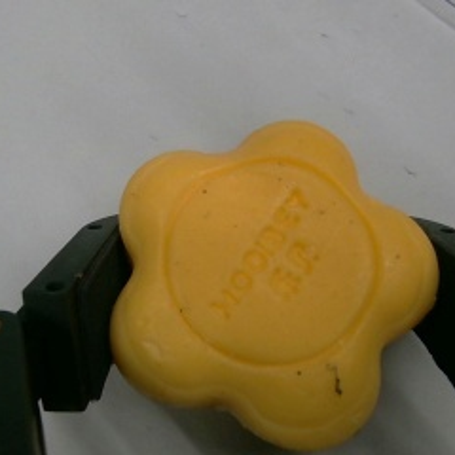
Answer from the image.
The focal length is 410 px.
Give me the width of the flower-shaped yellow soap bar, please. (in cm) About 5.3cm
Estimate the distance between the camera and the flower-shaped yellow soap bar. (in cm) About 6.6cm
